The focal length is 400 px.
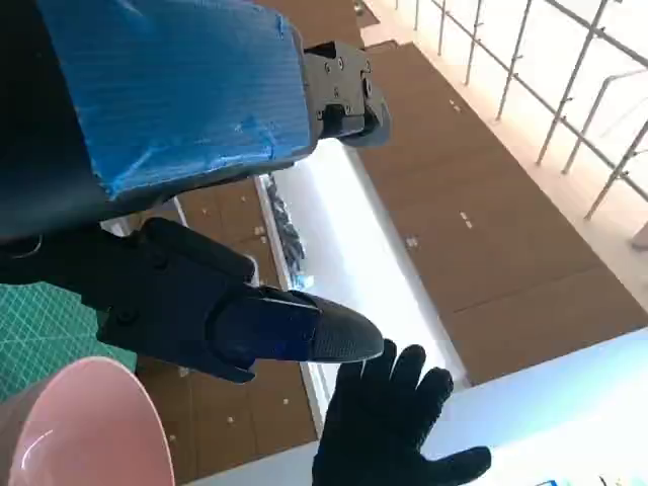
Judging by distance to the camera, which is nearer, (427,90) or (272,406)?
(272,406)

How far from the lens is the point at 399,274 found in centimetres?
223.5

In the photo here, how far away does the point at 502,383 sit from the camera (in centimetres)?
103.0

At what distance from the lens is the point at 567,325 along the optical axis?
1.754m

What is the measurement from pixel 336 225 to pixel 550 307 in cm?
142.3

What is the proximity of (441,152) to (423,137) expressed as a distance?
19.0 cm

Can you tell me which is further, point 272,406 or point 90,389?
point 272,406

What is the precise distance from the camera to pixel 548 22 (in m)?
2.820

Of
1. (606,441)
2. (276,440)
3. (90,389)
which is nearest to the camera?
(90,389)

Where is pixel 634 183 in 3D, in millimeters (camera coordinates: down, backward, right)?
(-371, -2363, 1873)

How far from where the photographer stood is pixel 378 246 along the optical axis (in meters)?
2.489

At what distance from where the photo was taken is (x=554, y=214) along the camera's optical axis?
2073mm

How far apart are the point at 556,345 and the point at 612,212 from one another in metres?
1.380

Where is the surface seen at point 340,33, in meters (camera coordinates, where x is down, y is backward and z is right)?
(-2.191, -4.087, 0.186)

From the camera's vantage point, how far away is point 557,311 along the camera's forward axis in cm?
179.7

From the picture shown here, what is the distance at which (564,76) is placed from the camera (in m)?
2.746

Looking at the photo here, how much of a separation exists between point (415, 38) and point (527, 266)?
3.338 m

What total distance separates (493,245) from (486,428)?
126.5cm

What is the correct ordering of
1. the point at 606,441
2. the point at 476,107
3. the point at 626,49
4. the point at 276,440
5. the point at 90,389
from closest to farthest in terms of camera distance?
1. the point at 90,389
2. the point at 606,441
3. the point at 276,440
4. the point at 626,49
5. the point at 476,107

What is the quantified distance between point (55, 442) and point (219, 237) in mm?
2152

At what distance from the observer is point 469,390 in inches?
40.67

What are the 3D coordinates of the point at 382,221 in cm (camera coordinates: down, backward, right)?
(-14.8, -242.3, 36.2)

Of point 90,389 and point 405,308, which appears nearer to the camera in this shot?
point 90,389
